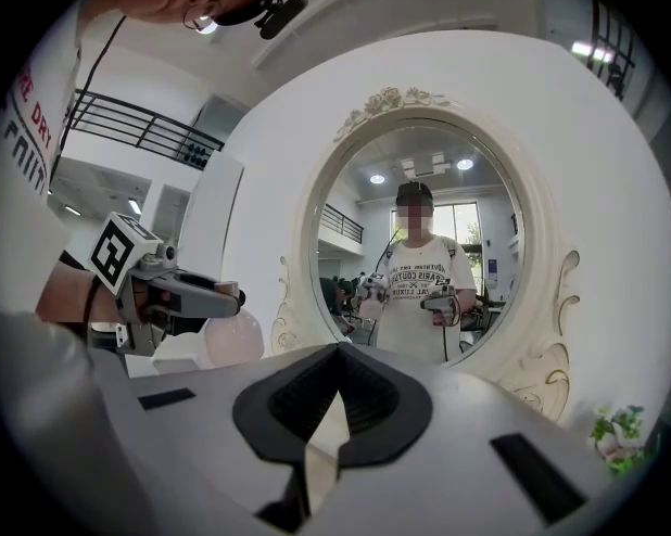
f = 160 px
The distance from the camera to pixel (235, 234) is 87 cm.
The estimated depth of pixel (291, 212) from the camera is 50 cm.
The depth of pixel (200, 262) is 87 cm.
Pixel (416, 152) is at a depth of 30 cm.
